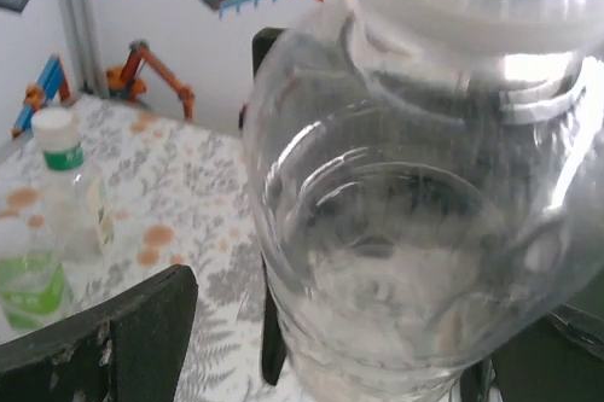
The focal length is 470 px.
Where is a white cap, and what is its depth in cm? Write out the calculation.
Location: (57, 133)
Endpoints: (56, 108), (56, 151)
Apparent span = 151 - 108 = 43 px
Physical span ≈ 4.6 cm
Depth = focal length × physical span / apparent span = 470 × 4.6 / 43 = 50.3 cm
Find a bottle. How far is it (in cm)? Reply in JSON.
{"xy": [77, 217], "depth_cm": 55.4}
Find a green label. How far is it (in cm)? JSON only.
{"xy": [59, 161], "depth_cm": 50.4}
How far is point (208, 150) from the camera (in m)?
0.814
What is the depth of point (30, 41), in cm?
75.6
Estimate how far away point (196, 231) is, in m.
0.683
